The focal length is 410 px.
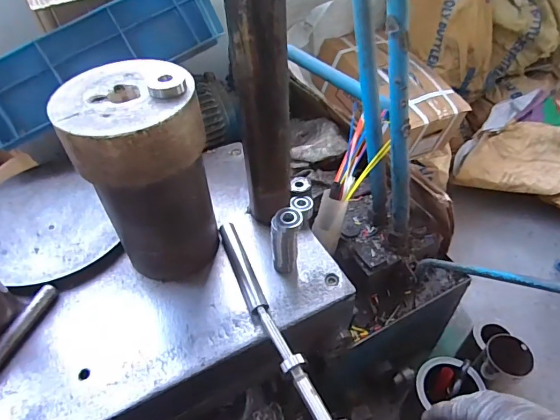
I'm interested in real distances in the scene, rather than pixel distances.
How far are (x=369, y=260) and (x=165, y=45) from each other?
1.639 ft

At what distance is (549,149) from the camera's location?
3.883 feet

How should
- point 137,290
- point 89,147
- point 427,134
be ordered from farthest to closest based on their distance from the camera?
1. point 427,134
2. point 137,290
3. point 89,147

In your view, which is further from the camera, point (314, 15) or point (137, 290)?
point (314, 15)

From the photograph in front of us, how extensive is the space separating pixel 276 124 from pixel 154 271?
0.260 metres

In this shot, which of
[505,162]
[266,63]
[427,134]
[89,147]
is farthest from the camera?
[505,162]

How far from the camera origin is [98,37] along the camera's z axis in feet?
2.207

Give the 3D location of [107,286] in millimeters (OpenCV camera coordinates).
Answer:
(-238, 105, 572)

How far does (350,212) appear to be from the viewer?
781 millimetres

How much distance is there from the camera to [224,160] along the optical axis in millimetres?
753

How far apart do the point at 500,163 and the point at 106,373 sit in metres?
1.145

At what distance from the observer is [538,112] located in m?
1.261

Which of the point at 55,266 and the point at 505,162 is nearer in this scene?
the point at 55,266

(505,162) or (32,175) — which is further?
(505,162)

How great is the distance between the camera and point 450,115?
1024mm

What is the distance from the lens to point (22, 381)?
1.591 ft

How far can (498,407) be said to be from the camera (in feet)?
1.302

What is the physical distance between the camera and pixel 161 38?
2.289 ft

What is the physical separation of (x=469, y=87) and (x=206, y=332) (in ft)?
3.704

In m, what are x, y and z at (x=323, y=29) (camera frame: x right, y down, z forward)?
(0.116, -0.477, 1.088)

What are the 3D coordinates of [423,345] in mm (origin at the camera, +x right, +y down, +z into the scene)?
(324, 306, 928)

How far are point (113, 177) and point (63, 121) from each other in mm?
69

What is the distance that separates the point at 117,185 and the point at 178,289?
18.9 cm
